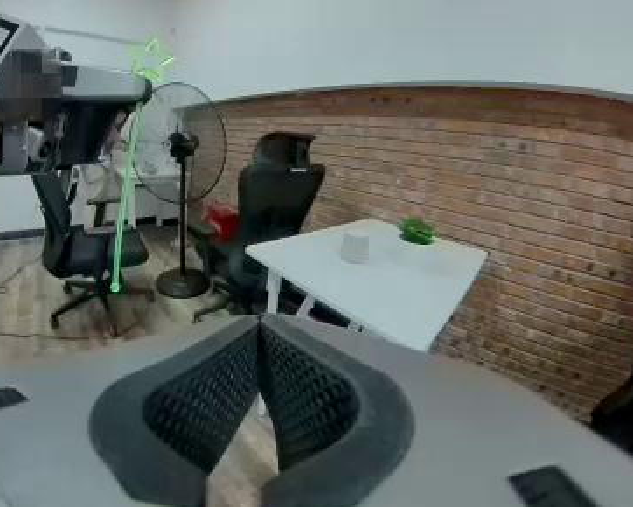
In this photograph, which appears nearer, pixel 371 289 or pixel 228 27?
pixel 371 289

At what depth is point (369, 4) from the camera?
97.0cm

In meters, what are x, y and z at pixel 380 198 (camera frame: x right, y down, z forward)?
(0.346, -0.284, 1.410)

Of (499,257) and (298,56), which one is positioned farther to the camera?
(298,56)

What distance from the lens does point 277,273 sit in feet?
2.640

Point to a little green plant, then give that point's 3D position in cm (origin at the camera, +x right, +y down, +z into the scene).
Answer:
(418, 228), at (32.6, -7.2, 84.7)

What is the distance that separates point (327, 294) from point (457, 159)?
0.918m

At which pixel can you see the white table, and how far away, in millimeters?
(397, 291), 754 millimeters

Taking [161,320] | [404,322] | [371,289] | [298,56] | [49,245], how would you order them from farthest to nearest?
[161,320] > [298,56] > [49,245] > [371,289] > [404,322]

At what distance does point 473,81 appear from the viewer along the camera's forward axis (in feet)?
2.898

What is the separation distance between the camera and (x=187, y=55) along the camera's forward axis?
199.4 cm

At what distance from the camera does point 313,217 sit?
170.5 centimetres

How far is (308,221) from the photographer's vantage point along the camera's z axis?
5.706ft

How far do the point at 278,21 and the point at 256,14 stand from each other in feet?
0.941

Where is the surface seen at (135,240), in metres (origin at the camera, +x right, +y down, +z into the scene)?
(-1.096, -0.036, 1.392)

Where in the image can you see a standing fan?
[180,170]

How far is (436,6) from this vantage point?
2.708 feet

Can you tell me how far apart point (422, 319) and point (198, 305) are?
153.0cm

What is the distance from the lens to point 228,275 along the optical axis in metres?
1.313

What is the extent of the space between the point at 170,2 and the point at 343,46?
262.9cm

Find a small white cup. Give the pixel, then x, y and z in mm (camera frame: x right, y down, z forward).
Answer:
(355,247), at (126, -18, 868)
